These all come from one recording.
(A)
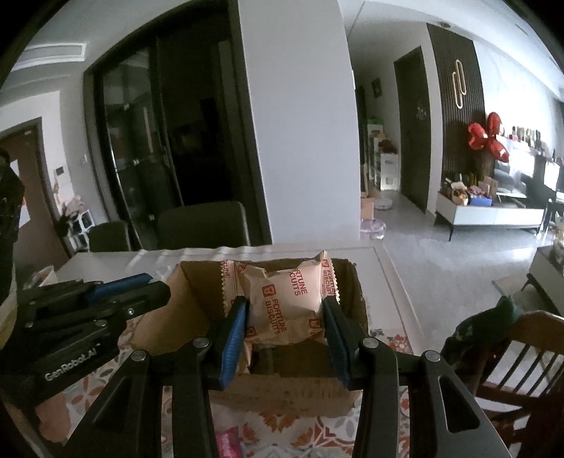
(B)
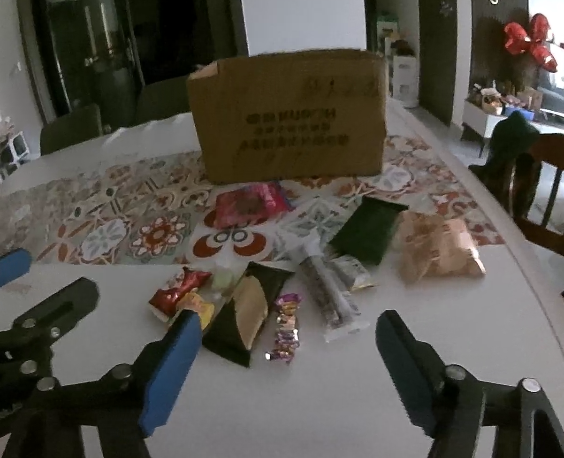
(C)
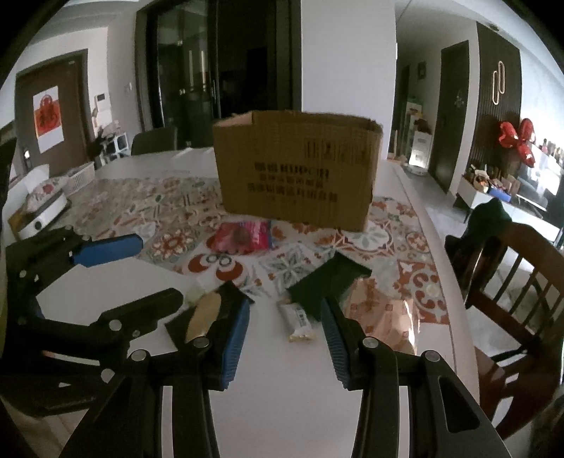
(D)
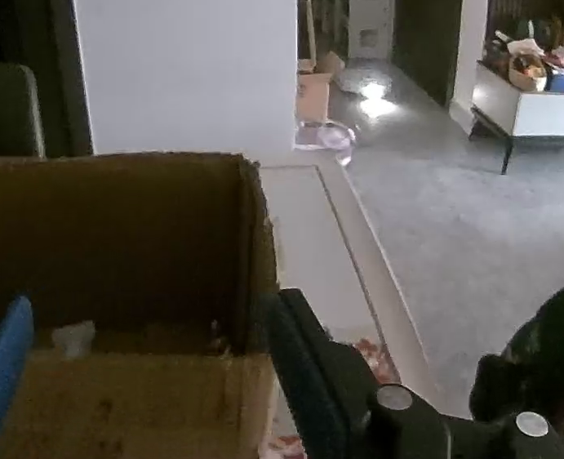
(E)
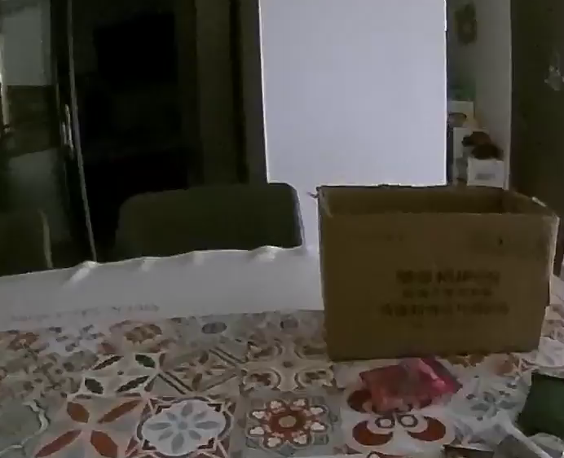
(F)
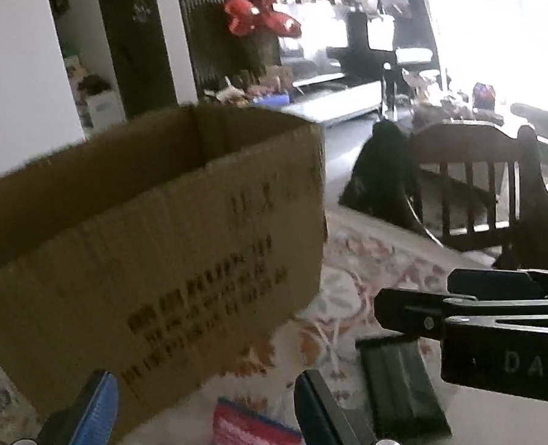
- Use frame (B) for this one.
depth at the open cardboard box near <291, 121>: 315 mm
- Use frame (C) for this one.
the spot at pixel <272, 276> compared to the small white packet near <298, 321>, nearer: The small white packet near <298, 321>
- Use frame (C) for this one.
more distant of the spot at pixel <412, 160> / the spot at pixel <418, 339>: The spot at pixel <412, 160>
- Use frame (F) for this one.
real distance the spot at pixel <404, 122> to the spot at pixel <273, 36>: 1172 mm
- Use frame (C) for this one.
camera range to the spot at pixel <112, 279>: 233 mm
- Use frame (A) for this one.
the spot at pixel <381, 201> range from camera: 2755 mm
